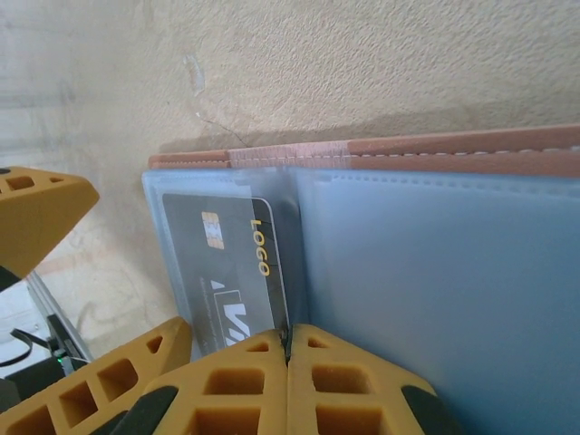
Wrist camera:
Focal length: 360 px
Pixel 72,94 is at a depth of 8.5 inches.
The depth of pixel 549,210 is 2.1 inches.
Comparing how far pixel 181,107 and pixel 293,58 are from the camera, the nearer is pixel 293,58.
